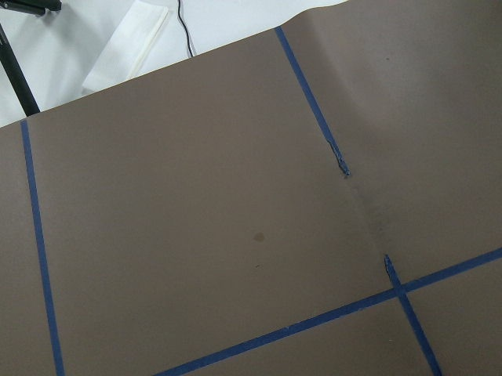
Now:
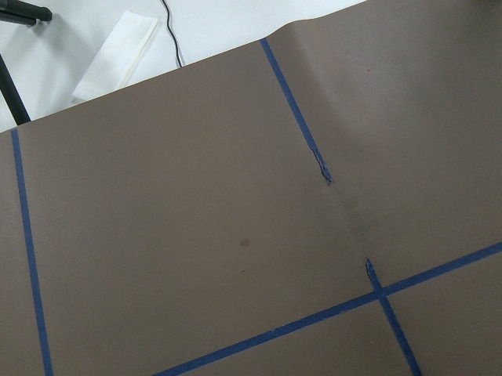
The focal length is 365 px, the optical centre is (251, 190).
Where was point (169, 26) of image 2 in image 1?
[180, 15]
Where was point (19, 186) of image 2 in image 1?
[29, 178]
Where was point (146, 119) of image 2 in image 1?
[157, 110]
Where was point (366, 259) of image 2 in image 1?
[385, 255]
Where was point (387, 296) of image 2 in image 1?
[407, 293]
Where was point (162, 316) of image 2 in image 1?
[175, 311]
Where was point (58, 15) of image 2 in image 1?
[67, 4]
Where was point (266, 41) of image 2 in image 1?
[281, 29]
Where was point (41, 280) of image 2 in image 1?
[51, 273]
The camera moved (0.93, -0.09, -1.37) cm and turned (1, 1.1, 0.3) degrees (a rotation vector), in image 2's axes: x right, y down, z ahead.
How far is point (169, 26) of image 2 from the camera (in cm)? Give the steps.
Match in image 1: (180, 15)
Lens distortion: small
Without the rotation = (180, 15) rotated by (-1, -1.1, -0.3) degrees = (172, 22)
Disparity in y = 22 - 26 = -4 px, too small to triangulate
Depth ~ 70.5 cm
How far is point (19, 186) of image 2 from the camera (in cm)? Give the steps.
Match in image 1: (29, 178)
Lens distortion: small
Without the rotation = (29, 178) rotated by (-1, -1.1, -0.3) degrees = (19, 185)
Disparity in y = 185 - 186 = -1 px, too small to triangulate
Depth ~ 51.9 cm
